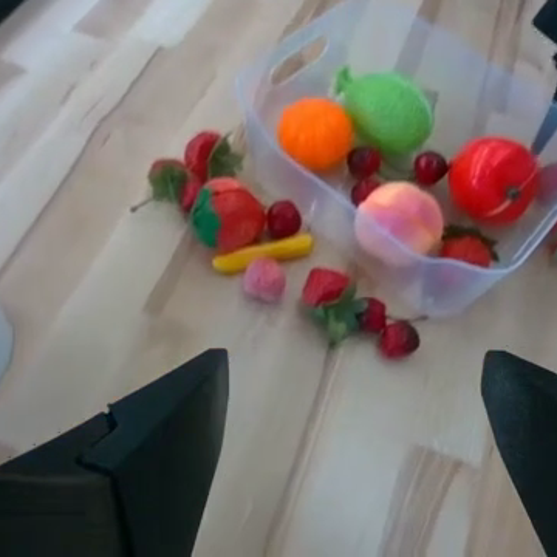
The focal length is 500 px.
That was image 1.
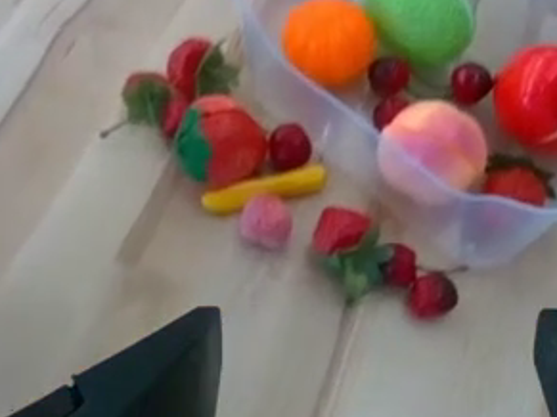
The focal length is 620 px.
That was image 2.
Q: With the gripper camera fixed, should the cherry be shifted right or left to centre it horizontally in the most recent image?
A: left
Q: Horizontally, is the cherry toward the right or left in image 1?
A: right
